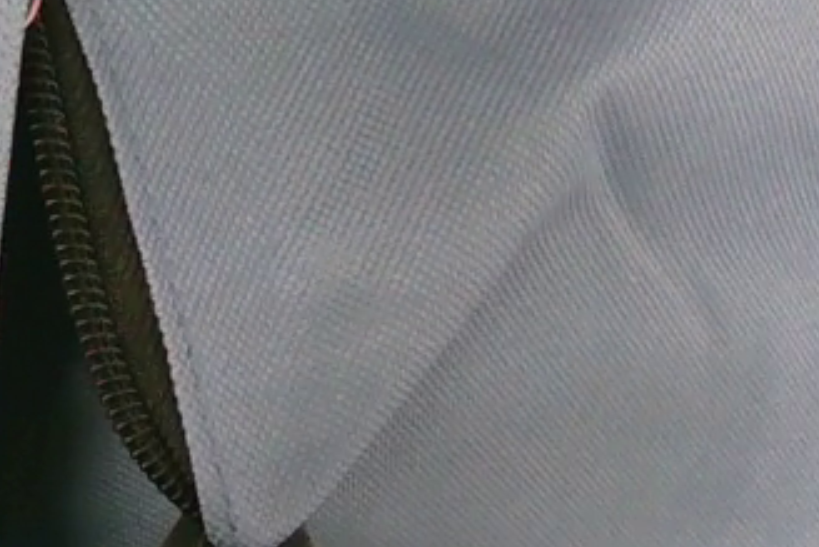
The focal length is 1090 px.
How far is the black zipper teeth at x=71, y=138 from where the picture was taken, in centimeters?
13.7 cm
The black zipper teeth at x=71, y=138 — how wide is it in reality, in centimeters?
1.1 cm
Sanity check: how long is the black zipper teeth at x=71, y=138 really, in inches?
2.4 in
